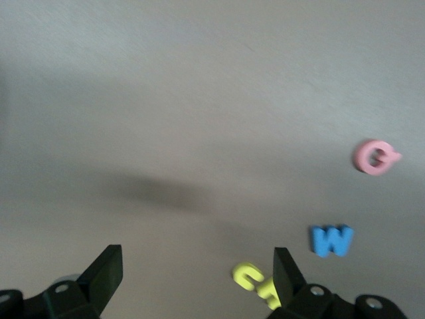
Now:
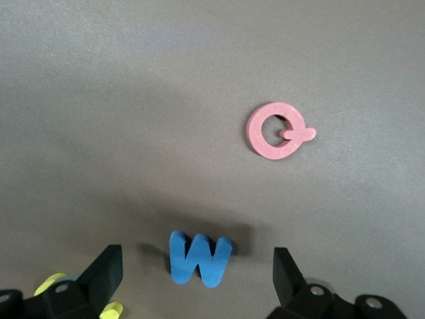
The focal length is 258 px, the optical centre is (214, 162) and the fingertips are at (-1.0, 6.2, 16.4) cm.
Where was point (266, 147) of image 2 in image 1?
[369, 168]
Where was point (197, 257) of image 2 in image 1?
[331, 240]
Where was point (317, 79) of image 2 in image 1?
[397, 120]
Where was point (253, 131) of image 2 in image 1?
[362, 160]
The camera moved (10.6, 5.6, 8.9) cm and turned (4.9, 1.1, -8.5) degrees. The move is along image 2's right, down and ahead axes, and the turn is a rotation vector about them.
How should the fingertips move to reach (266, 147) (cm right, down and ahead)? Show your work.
In image 1: (369, 168)
Lens distortion: small
Corrected for the turn = (369, 168) rotated by (-4.9, -1.1, 8.5) degrees = (360, 212)
Shift in x = 360 − 266 = 94 px
Pixels from centre = 360 − 214 = 146 px
Depth = (focal length × move right − pixels from centre × move ahead) ÷ shift = (258 × 10.6 − 146 × 8.9) ÷ 94 = (2734.8 − 1299.4) ÷ 94 = 1435.4 ÷ 94 = 15.3 cm
Right of the camera = (x − centre x) × depth ÷ focal length = (266 − 214) × 15.3 ÷ 258 = 3.1 cm
Down from the camera = (y − centre y) × depth ÷ focal length = (147 − 162) × 15.3 ÷ 258 = -0.9 cm
Offset = (right, down, depth) − fingertips = (3.1, -0.9, 15.3) − (-1.0, 6.2, 16.4) = (4.1, -7.1, -1.1) cm
Between the fingers? no
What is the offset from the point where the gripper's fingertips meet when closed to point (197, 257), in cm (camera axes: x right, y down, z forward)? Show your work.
In image 1: (331, 240)
Lens distortion: small
Corrected for the turn = (331, 240) rotated by (-4.9, -1.1, 8.5) degrees = (314, 281)
Shift in x = 314 − 197 = 117 px
Pixels from centre = 314 − 214 = 100 px
Depth = (focal length × move right − pixels from centre × move ahead) ÷ shift = (258 × 10.6 − 100 × 8.9) ÷ 117 = (2734.8 − 890) ÷ 117 = 1844.8 ÷ 117 = 15.8 cm
Right of the camera = (x − centre x) × depth ÷ focal length = (197 − 214) × 15.8 ÷ 258 = -1.0 cm
Down from the camera = (y − centre y) × depth ÷ focal length = (257 − 162) × 15.8 ÷ 258 = 5.8 cm
Offset = (right, down, depth) − fingertips = (-1.0, 5.8, 15.8) − (-1.0, 6.2, 16.4) = (0.0, -0.4, -0.6) cm
Between the fingers? yes
